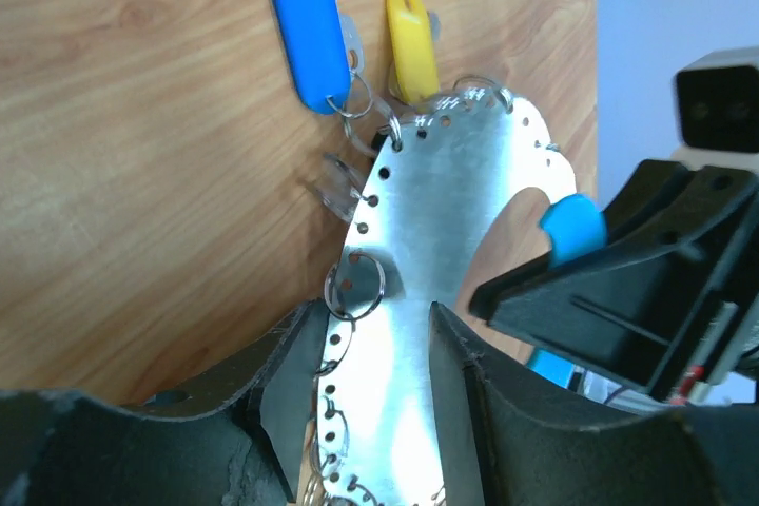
What translation, in m, carries the fingertip point onto the yellow tag? Express it along the camera axes: x right, y down, z forward.
=> (0.012, -0.103, 0.016)
quick one: x, y, z of the bright blue grip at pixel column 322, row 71 from the camera in m? axes x right, y down, z forward.
=> (-0.016, -0.055, 0.134)
